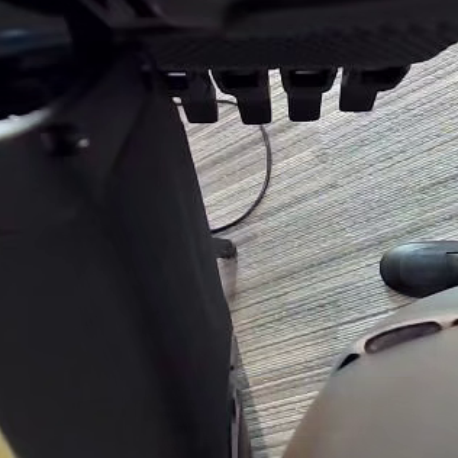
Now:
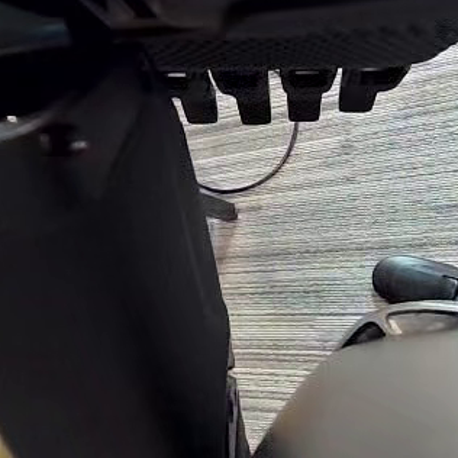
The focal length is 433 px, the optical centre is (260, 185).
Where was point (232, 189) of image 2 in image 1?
[224, 225]
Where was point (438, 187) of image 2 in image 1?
[418, 169]
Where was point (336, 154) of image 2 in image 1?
[314, 165]
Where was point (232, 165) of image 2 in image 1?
[219, 203]
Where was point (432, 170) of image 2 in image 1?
[407, 154]
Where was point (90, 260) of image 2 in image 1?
on the gripper
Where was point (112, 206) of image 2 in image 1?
on the gripper
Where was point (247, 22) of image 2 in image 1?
on the gripper
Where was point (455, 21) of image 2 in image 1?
on the gripper
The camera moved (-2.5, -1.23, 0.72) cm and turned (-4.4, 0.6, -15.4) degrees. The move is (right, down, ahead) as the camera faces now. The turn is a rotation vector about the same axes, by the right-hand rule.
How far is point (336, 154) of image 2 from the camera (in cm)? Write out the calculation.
Same point in image 1: (314, 165)
Lens distortion: small
Without the rotation = (314, 165) rotated by (4.4, -0.6, 15.4) degrees = (318, 147)
Shift in x = 318 − 336 = -18 px
Pixels from centre = 318 − 260 = 58 px
Depth = (focal length × move right − pixels from centre × move ahead) ÷ shift = (433 × (-2.5) − 58 × 0.72) ÷ (-18) = (-1082.5 − 41.76) ÷ (-18) = -1124.26 ÷ (-18) = 62.5 cm
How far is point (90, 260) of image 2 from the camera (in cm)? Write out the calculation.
Same point in image 1: it moves with the camera, so can't triangulate
Estimated depth ≈ 5.2 cm
